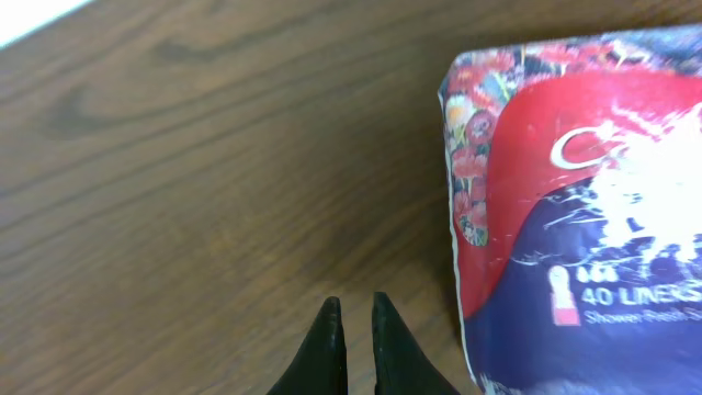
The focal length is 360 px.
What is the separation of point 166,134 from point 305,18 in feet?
0.35

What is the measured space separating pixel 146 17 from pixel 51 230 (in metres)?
0.15

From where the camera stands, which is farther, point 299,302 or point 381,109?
point 381,109

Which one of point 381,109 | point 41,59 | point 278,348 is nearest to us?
point 278,348

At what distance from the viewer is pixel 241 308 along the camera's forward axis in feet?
0.57

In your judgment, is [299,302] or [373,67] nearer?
[299,302]

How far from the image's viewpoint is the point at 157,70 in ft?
0.72

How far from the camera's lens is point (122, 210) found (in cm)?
19.7

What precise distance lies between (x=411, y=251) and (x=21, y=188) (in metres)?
0.23

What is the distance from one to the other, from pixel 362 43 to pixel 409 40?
0.03 m

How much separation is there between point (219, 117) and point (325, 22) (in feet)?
0.28

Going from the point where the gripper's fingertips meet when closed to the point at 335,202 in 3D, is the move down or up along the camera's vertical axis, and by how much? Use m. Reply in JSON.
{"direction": "up", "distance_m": 0.032}

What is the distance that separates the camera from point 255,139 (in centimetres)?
19.6

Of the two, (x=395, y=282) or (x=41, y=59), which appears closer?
(x=395, y=282)

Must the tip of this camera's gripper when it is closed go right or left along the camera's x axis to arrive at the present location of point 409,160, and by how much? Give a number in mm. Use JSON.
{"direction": "right", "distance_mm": 31}

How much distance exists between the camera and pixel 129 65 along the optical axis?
22.3 centimetres

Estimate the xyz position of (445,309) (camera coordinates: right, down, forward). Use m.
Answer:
(0.044, 0.051, 0.159)

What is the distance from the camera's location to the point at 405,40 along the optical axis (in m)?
0.20

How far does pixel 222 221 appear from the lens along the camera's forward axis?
0.611ft

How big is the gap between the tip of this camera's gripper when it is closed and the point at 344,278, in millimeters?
75

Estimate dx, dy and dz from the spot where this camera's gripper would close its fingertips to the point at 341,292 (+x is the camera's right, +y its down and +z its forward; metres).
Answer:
(-0.003, 0.011, 0.073)

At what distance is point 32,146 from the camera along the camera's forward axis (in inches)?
8.57

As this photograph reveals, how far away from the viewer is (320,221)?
0.586 feet

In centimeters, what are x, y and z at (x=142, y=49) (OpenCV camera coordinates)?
(-13.1, -9.3, 22.5)

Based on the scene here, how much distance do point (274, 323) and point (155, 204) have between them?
94 millimetres

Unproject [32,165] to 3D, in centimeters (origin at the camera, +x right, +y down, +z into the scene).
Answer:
(-19.2, -1.9, 21.4)

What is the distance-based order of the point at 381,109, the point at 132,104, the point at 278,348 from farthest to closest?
1. the point at 132,104
2. the point at 381,109
3. the point at 278,348
